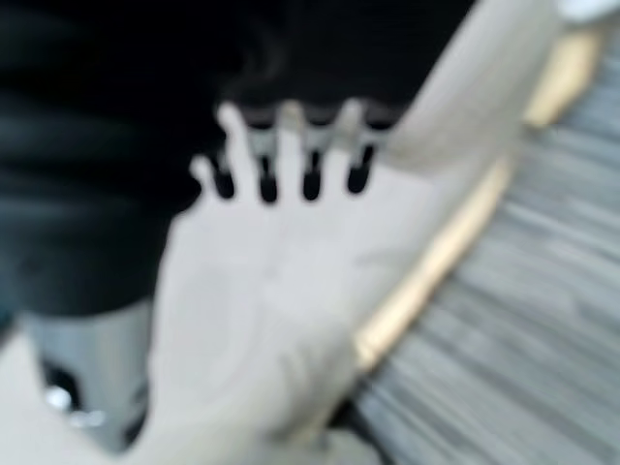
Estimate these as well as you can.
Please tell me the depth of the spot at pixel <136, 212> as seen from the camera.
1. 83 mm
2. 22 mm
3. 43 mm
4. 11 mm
1. 83 mm
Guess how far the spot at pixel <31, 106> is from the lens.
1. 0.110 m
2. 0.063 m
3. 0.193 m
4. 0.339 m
2. 0.063 m
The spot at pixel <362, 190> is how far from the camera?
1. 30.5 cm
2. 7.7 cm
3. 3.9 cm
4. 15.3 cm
4. 15.3 cm
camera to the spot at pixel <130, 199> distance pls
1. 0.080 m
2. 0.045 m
1. 0.080 m
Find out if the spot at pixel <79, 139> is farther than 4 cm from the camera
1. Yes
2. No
1. Yes
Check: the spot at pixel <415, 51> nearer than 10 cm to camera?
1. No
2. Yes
2. Yes
